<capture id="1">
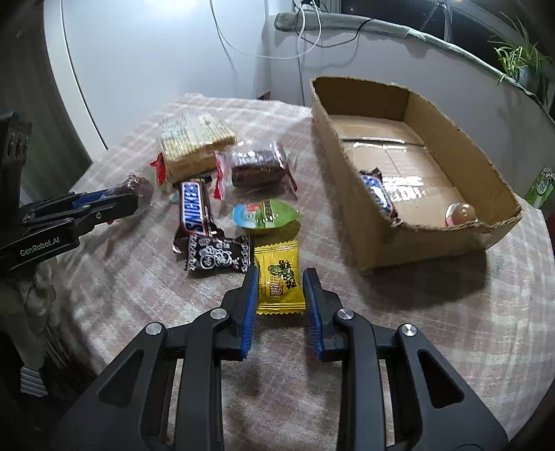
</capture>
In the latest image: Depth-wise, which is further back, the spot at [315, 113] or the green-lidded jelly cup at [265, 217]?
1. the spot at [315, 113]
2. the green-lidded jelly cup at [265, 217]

1

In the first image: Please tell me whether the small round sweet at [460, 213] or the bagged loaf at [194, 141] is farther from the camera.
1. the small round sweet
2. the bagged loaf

2

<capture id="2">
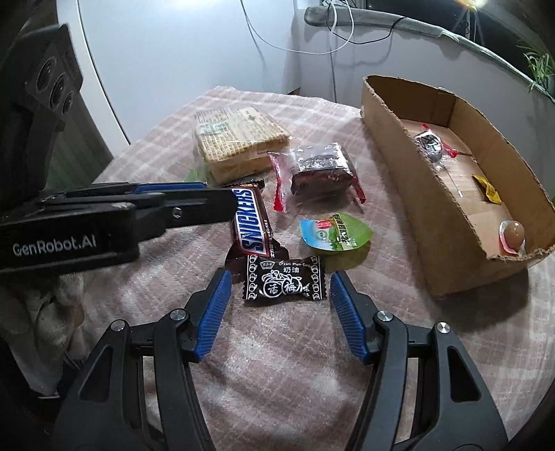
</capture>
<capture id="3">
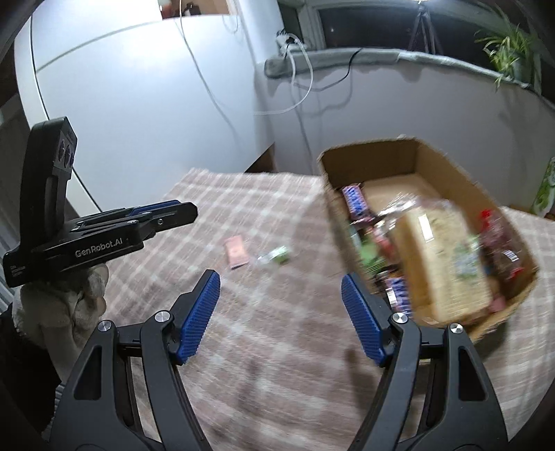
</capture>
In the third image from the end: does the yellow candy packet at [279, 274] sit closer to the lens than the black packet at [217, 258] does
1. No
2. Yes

2

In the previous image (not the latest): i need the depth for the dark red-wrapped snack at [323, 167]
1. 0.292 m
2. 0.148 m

2

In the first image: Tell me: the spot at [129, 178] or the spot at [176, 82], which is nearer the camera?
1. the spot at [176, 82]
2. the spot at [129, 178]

2

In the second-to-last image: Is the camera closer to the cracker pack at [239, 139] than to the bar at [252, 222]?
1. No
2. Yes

1

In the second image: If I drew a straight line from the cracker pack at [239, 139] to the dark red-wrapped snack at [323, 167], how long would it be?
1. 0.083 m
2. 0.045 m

1

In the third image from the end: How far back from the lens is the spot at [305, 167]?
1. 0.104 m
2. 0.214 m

2

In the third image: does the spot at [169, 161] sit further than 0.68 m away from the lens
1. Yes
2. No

2

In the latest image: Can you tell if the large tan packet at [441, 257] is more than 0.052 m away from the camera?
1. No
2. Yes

2

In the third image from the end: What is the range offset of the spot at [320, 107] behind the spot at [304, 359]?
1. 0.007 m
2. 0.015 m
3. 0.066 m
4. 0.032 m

3

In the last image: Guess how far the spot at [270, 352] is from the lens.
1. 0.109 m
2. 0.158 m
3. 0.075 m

2

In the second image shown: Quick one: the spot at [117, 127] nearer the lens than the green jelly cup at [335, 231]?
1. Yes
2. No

2

